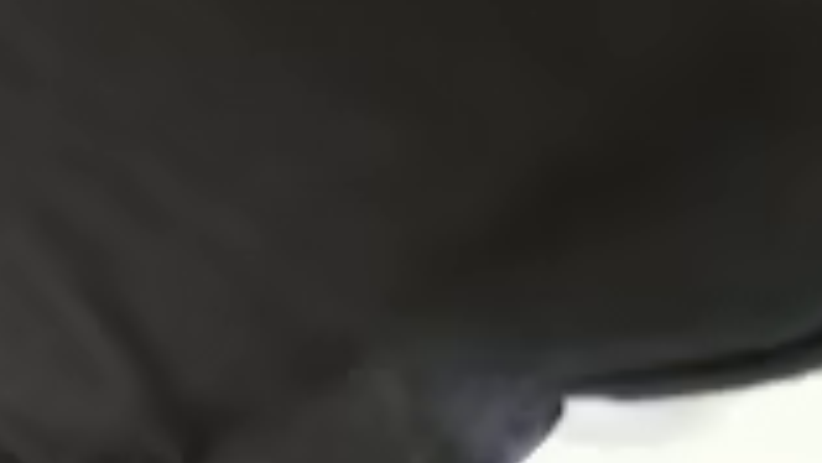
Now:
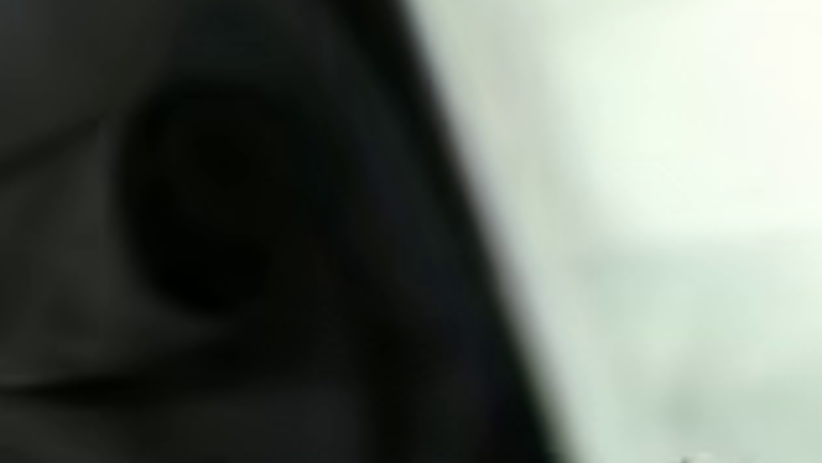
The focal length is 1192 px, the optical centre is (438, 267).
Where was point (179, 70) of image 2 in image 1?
out of view
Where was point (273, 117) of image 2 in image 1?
out of view
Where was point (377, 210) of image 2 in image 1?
out of view
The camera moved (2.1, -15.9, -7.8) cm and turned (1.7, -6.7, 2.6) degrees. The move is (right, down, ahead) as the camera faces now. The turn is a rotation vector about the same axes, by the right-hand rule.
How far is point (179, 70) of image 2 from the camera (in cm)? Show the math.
Match in image 1: out of view, so can't triangulate
Depth by eye ≈ 19.9 cm
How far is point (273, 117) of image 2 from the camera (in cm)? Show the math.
Match in image 1: out of view, so can't triangulate
Depth by eye ≈ 19.3 cm
